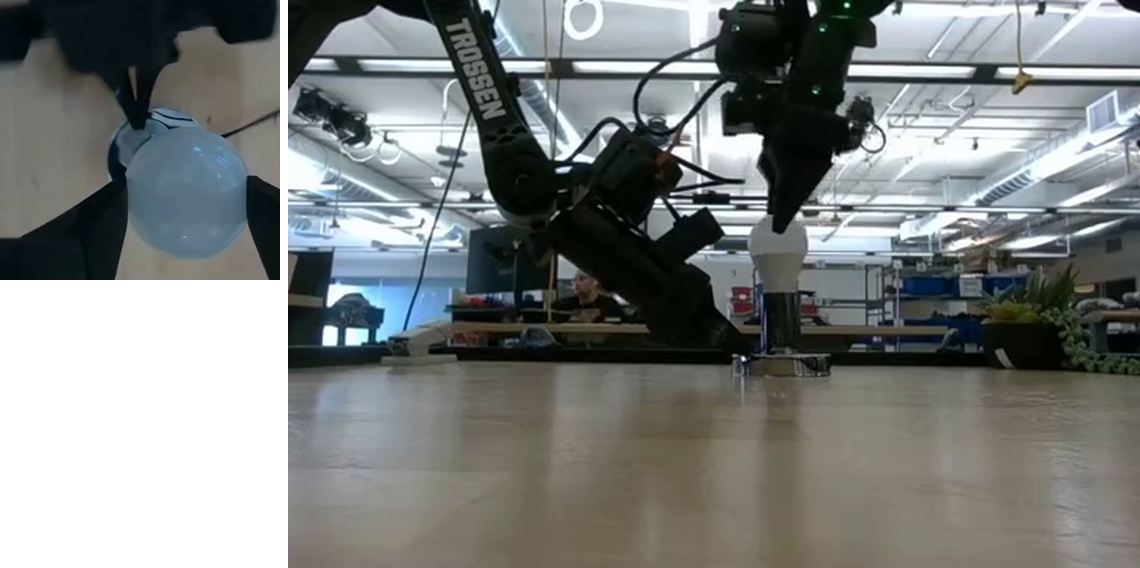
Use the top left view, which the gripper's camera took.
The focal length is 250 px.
What distance is the bulb located at (186, 190) from the camera at? [metres]
Answer: About 0.099m
